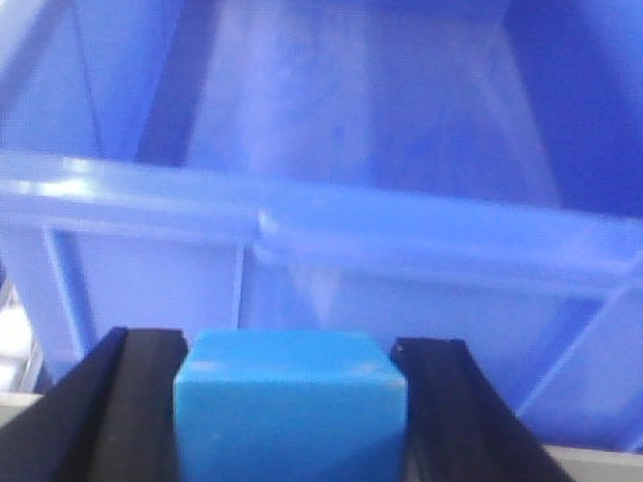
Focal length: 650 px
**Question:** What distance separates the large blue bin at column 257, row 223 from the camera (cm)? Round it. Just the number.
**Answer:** 21

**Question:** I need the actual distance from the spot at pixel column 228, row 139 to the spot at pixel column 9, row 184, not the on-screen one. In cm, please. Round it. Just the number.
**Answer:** 29

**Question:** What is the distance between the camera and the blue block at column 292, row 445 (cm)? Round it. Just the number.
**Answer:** 9

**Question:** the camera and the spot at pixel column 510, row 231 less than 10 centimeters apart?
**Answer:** no

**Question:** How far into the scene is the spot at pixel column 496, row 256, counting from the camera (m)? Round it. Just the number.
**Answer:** 0.22

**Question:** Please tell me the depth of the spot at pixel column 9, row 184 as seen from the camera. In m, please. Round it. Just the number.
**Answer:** 0.20

